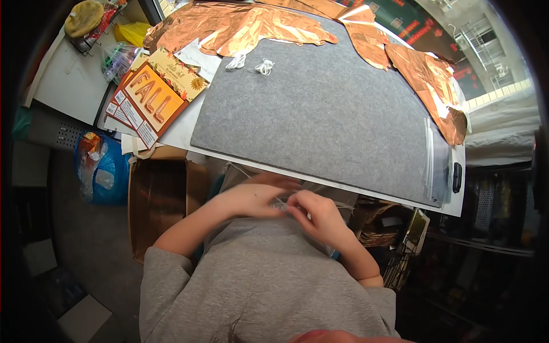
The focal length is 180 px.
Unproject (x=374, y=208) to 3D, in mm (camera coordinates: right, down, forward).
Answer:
(412, 167, 672)

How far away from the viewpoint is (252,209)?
0.333m

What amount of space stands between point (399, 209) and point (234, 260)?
76.0 centimetres

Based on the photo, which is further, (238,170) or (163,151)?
(163,151)

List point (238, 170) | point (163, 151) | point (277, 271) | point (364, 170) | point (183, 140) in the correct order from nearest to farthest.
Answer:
point (277, 271), point (183, 140), point (364, 170), point (238, 170), point (163, 151)

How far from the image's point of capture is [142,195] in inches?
24.66

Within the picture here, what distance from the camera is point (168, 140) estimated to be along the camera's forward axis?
27.3 cm

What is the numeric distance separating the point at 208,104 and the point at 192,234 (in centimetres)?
24.9

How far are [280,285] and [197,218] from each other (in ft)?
0.670

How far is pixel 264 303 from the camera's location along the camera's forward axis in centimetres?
18.4

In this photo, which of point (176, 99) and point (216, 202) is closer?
point (176, 99)

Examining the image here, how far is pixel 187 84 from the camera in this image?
0.880 ft

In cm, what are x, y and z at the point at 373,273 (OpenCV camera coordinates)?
(22.8, 25.1, 32.6)

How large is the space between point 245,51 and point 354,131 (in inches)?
10.69

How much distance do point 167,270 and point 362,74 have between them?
56.2cm

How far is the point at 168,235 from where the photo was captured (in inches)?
11.82

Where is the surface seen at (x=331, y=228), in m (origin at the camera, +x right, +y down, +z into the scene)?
(0.094, 0.106, 0.294)

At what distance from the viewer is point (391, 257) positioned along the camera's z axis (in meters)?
0.630

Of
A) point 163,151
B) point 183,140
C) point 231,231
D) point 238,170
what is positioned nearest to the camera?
point 183,140

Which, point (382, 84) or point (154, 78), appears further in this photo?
point (382, 84)

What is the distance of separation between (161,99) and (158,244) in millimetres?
302

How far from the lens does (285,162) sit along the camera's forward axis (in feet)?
0.948

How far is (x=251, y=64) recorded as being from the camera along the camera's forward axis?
11.46 inches
